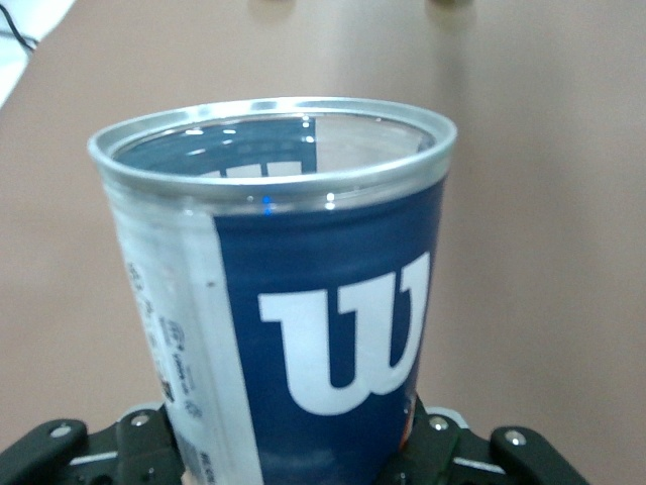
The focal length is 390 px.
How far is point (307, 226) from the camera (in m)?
0.06
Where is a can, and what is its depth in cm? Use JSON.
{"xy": [277, 221], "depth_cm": 6.1}
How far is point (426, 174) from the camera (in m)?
0.07
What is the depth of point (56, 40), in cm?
52.1
